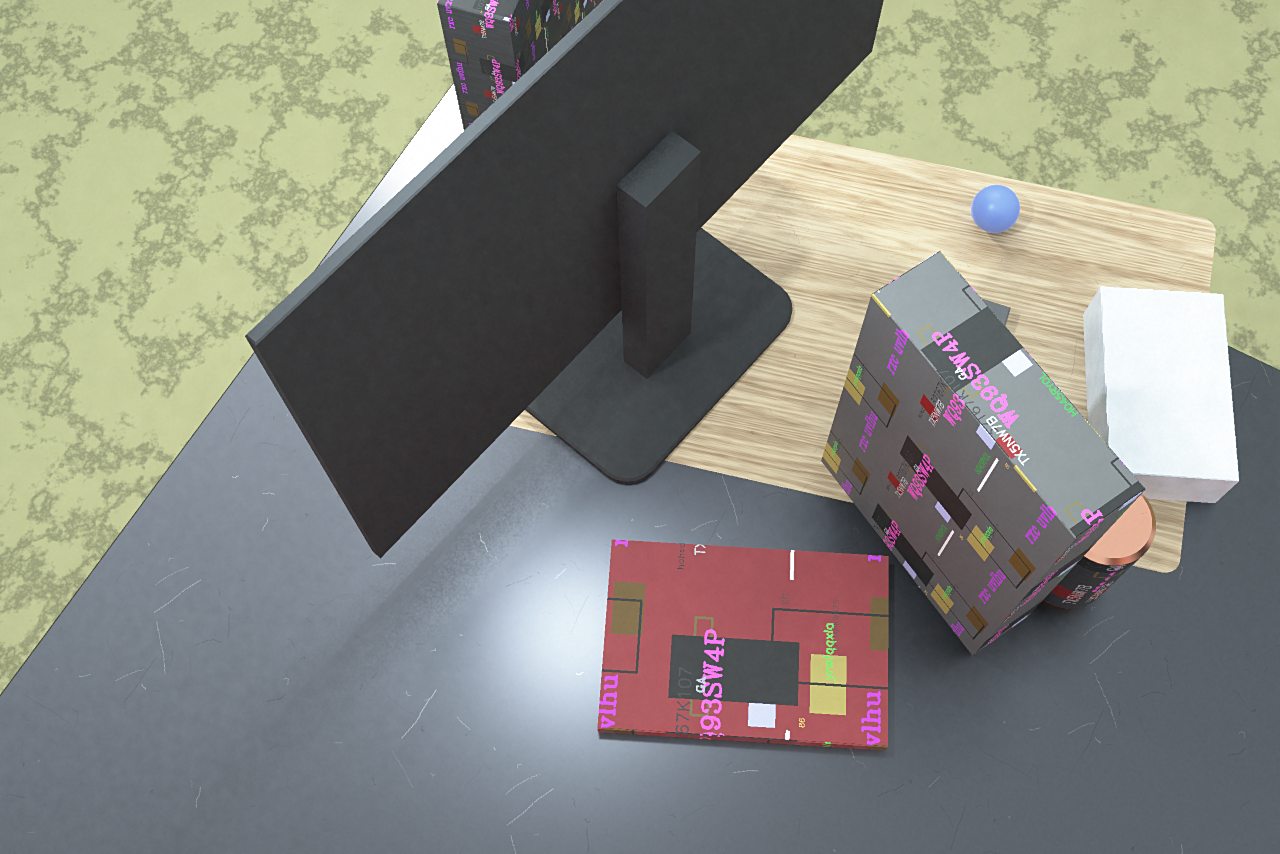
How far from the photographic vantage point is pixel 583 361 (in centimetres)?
119.0

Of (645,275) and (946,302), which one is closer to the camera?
(946,302)

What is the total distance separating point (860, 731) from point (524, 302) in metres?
0.41

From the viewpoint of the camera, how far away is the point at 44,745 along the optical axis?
3.564ft

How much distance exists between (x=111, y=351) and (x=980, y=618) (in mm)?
1359

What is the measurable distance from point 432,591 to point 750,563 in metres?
0.25

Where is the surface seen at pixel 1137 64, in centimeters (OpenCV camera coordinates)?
(73.0, -53.2, 214.2)

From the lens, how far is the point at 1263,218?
80.42 inches

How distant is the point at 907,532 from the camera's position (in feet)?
3.55

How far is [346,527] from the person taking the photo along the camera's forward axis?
114.9 centimetres

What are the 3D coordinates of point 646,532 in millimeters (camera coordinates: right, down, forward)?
(5, 83, 1146)

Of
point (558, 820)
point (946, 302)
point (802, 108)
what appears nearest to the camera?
point (946, 302)

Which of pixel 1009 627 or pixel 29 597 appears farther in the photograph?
pixel 29 597

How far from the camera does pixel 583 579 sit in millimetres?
1132

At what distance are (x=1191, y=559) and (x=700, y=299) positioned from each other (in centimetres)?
43.9

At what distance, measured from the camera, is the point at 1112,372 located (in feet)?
3.73

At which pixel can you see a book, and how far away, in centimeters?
(746, 645), 109.6 centimeters

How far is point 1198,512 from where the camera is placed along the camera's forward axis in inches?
45.22
